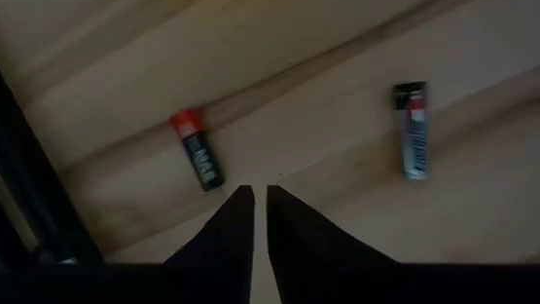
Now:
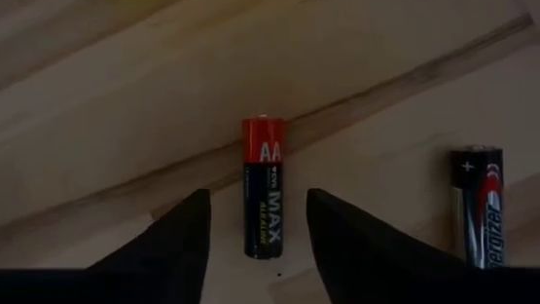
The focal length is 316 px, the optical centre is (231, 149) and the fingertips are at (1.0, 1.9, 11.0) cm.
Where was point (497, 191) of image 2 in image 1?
[422, 109]
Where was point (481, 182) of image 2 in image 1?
[409, 104]
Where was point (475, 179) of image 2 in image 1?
[406, 102]
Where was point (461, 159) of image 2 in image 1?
[398, 89]
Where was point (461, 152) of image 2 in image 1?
[400, 85]
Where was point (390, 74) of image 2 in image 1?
[353, 34]
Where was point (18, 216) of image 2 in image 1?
[111, 142]
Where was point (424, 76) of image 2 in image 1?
[379, 34]
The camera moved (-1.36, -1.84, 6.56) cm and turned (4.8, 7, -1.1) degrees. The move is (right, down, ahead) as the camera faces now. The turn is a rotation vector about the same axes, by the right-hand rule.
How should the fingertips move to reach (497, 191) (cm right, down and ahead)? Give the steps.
In image 1: (422, 109)
Lens distortion: small
Corrected for the turn = (422, 109) rotated by (-4.8, -7, 1.1) degrees = (372, 140)
Disparity in x = 372 - 497 = -125 px
Pixels from centre = 372 - 231 = 141 px
Depth = (focal length · move right - pixels from centre · move ahead) / disparity = (316 · (-1.36) - 141 · 6.56) / (-125) = (-429.76 - 924.96) / (-125) = -1354.72 / (-125) = 10.8 cm
Right of the camera = (x - centre x) · depth / focal length = (497 - 231) · 10.8 / 316 = 9.1 cm
Down from the camera = (y - centre y) · depth / focal length = (191 - 149) · 10.8 / 316 = 1.4 cm
Offset = (right, down, depth) - fingertips = (9.1, 1.4, 10.8) - (1.0, 1.9, 11.0) = (8.1, -0.5, -0.2) cm
Is that point where the fingertips would close? no
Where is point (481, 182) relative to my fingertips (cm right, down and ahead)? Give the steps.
In image 1: (409, 104)
Lens distortion: small
Corrected for the turn = (409, 104) rotated by (-4.8, -7, 1.1) degrees = (361, 135)
Disparity in x = 361 - 481 = -120 px
Pixels from centre = 361 - 231 = 130 px
Depth = (focal length · move right - pixels from centre · move ahead) / disparity = (316 · (-1.36) - 130 · 6.56) / (-120) = (-429.76 - 852.8) / (-120) = -1282.56 / (-120) = 10.7 cm
Right of the camera = (x - centre x) · depth / focal length = (481 - 231) · 10.7 / 316 = 8.5 cm
Down from the camera = (y - centre y) · depth / focal length = (182 - 149) · 10.7 / 316 = 1.1 cm
Offset = (right, down, depth) - fingertips = (8.5, 1.1, 10.7) - (1.0, 1.9, 11.0) = (7.5, -0.8, -0.3) cm
Is that point where the fingertips would close? no
